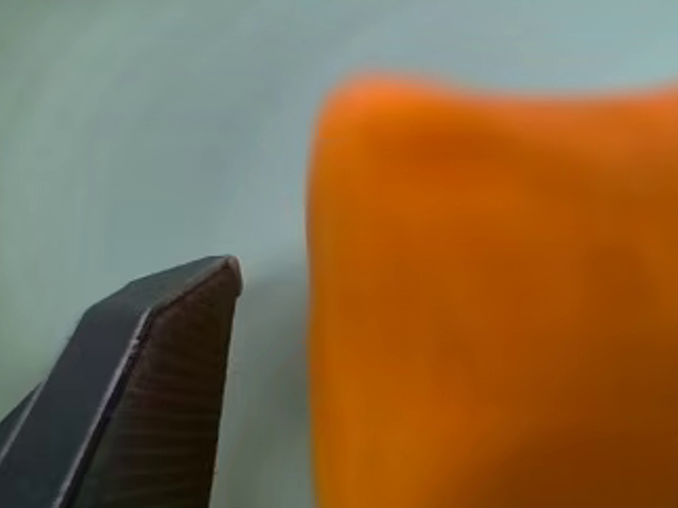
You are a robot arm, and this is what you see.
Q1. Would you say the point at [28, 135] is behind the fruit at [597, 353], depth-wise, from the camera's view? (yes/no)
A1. Yes.

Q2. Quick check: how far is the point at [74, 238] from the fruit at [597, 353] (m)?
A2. ~0.085 m.

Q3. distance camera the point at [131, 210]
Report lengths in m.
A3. ~0.132 m.

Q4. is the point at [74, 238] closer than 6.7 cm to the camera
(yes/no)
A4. No.

